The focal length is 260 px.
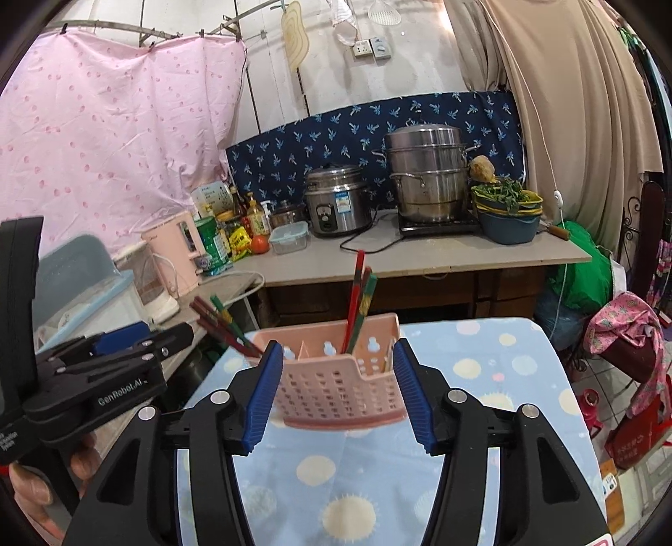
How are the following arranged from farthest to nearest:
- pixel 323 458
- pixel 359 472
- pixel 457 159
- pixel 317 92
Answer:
pixel 317 92
pixel 457 159
pixel 323 458
pixel 359 472

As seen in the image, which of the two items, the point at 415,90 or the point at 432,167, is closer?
the point at 432,167

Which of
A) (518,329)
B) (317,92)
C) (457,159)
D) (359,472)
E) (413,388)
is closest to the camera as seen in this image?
(413,388)

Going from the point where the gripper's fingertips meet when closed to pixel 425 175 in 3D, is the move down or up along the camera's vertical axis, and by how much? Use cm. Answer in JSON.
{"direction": "up", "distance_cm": 36.8}

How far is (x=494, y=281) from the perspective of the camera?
29.68 inches

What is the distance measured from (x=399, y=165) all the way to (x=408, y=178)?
2.22 inches

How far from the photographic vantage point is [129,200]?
653 millimetres

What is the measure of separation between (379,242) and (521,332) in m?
0.56

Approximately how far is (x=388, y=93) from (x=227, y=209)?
3.275ft

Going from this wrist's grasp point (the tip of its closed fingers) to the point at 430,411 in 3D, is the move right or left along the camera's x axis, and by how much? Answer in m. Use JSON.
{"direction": "right", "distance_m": 0.029}

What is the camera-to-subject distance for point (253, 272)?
79.0cm

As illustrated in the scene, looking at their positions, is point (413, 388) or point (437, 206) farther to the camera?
point (437, 206)

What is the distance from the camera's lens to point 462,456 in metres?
0.05

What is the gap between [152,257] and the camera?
0.64m

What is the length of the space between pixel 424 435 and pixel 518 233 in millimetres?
790

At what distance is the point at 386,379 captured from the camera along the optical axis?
28.5 centimetres

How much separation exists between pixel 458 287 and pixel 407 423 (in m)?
0.57

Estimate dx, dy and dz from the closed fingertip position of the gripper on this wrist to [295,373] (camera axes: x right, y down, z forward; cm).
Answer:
(-5.1, 6.9, 15.7)

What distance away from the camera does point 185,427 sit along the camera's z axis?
0.07m

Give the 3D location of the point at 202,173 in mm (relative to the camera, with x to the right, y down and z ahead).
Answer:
(-661, -530, 1071)

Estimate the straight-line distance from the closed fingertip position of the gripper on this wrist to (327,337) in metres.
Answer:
0.21

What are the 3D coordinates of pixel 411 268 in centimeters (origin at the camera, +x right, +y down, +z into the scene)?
(19.3, -3.6, 66.5)

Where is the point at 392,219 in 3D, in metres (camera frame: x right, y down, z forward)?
(0.238, -0.271, 1.096)

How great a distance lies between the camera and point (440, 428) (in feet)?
0.22

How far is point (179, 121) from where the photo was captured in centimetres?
83.3

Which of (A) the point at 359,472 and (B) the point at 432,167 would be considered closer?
(A) the point at 359,472

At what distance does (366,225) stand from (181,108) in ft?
3.27
